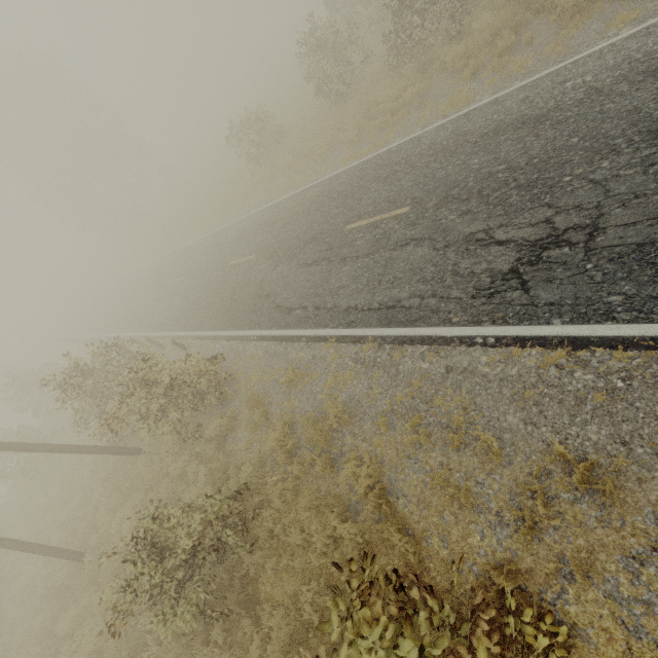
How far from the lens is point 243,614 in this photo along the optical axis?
5.85 m

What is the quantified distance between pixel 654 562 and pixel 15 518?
2408cm

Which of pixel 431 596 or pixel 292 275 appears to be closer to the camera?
pixel 431 596

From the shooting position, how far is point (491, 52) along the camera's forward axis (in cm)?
995

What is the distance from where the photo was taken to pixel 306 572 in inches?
240

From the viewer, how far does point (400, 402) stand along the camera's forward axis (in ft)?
20.9

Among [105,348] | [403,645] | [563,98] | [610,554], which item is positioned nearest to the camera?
[403,645]

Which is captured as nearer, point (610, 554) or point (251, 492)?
point (610, 554)

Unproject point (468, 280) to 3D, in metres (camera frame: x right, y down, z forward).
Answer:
(2.74, -0.96, 6.47)

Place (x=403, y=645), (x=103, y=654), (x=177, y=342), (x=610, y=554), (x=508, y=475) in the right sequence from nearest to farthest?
(x=403, y=645) < (x=610, y=554) < (x=508, y=475) < (x=103, y=654) < (x=177, y=342)

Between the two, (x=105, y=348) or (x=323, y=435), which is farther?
(x=105, y=348)

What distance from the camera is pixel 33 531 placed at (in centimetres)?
1436

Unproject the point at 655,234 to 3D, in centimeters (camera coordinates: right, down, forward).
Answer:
(473, -136, 477)

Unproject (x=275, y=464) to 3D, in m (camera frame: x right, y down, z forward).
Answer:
(-1.25, 3.14, 7.65)

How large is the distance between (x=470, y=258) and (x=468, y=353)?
6.69 feet

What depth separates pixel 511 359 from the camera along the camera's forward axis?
540 centimetres

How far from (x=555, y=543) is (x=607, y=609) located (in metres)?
0.66

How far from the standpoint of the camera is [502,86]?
9.23m

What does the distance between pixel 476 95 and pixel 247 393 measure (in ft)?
36.9
